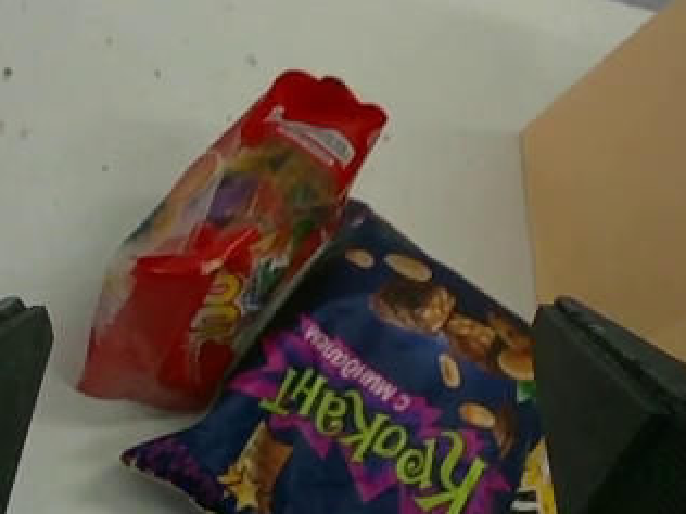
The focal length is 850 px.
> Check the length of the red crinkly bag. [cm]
Looks like 19.4 cm.
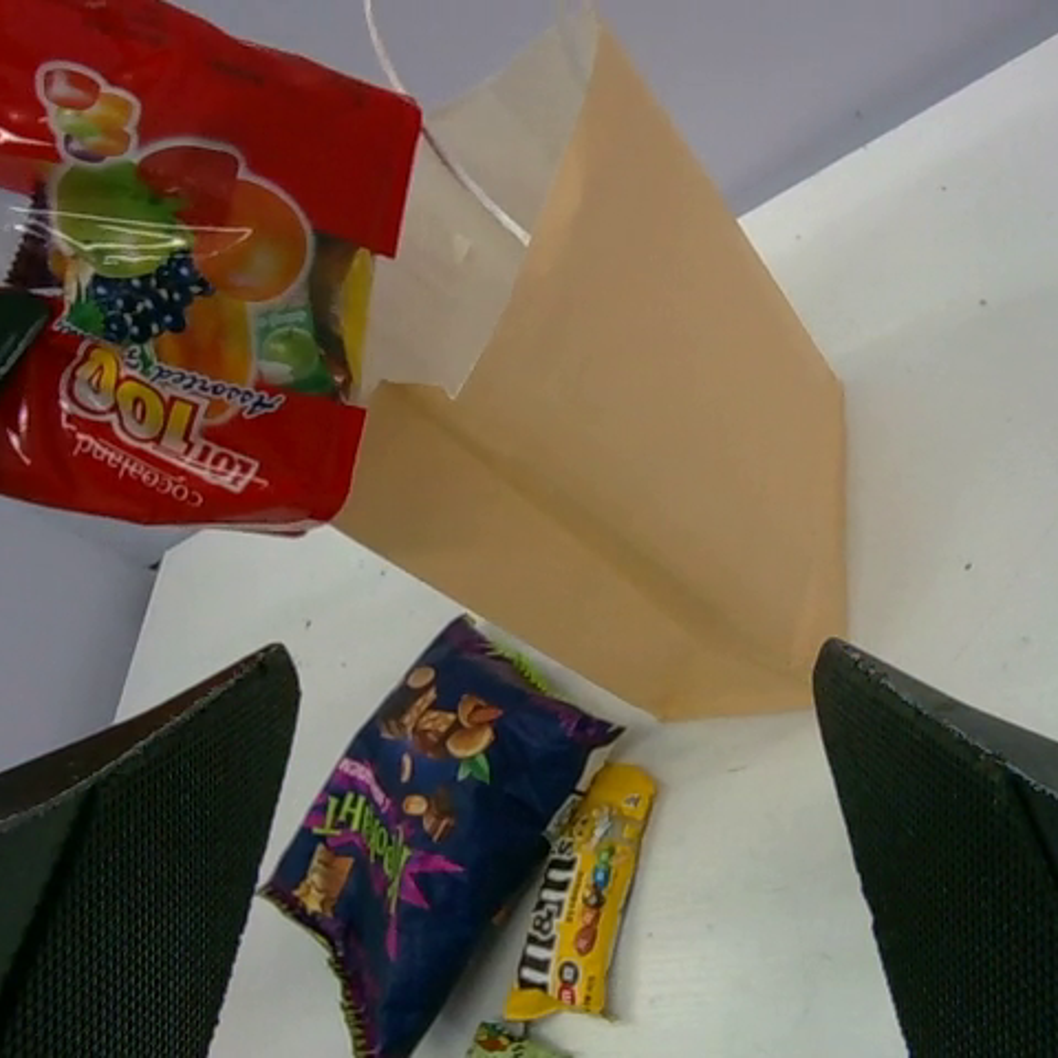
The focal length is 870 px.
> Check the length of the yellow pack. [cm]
Looks like 12.6 cm.
